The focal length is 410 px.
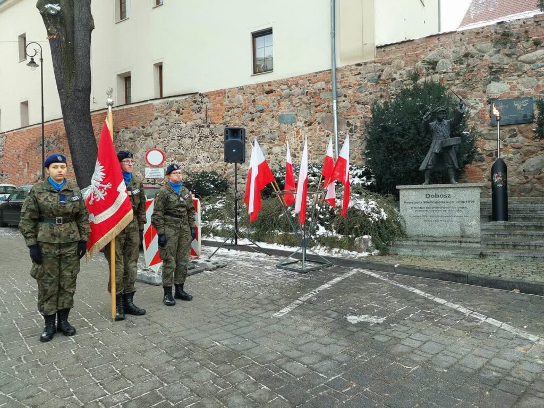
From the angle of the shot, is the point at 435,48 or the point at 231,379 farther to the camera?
the point at 435,48

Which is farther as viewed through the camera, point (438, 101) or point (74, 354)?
point (438, 101)

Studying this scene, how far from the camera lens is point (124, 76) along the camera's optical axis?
19.8 meters

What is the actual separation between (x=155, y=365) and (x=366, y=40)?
12533 millimetres

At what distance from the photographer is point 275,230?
384 inches

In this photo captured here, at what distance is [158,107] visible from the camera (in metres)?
17.8

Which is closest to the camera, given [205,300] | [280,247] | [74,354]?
[74,354]

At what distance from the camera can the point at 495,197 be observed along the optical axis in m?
8.98

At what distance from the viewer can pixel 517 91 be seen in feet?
37.2

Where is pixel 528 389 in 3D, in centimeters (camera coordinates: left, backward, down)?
(-185, -299, 134)

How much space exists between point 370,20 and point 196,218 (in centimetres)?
933

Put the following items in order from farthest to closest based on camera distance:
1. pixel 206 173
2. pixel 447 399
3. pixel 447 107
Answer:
pixel 206 173 → pixel 447 107 → pixel 447 399

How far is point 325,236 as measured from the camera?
28.7ft

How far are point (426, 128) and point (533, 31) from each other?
513cm

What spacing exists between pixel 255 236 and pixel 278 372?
679 cm

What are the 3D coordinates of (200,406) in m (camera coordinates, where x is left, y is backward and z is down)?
(0.48, -2.79, 1.37)

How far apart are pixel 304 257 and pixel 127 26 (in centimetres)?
1661

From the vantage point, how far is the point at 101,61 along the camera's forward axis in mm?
20172

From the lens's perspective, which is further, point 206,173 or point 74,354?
point 206,173

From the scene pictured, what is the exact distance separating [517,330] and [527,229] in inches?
202

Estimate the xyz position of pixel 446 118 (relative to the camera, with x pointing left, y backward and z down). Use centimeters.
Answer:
(-424, -1003, -208)

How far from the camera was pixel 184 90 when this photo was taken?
17.3m

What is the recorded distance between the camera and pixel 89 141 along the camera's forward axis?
44.1 ft
